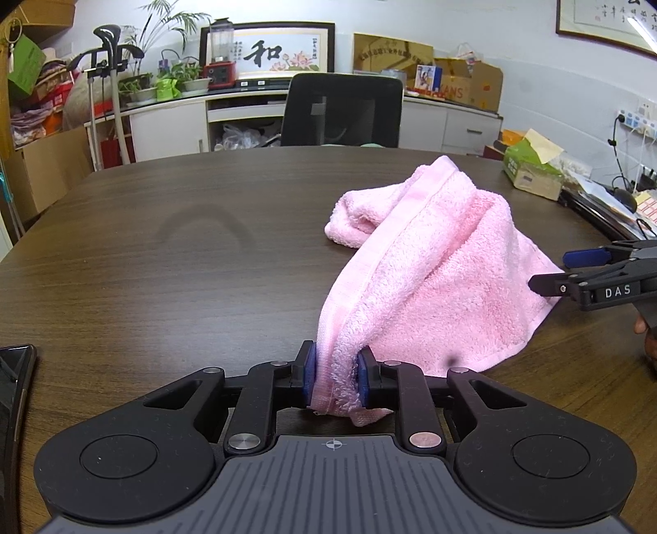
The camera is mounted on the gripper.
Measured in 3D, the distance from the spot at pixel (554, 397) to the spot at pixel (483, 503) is 0.152 m.
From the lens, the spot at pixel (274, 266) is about 0.230 m away.
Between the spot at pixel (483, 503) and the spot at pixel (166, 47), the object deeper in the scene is the spot at pixel (166, 47).
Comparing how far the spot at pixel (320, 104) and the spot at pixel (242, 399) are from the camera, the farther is the spot at pixel (320, 104).
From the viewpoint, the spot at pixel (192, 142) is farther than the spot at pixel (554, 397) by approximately 1.089 m.
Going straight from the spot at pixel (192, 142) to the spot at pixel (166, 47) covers 0.783 m.
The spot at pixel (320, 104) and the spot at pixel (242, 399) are 1.137 m apart.
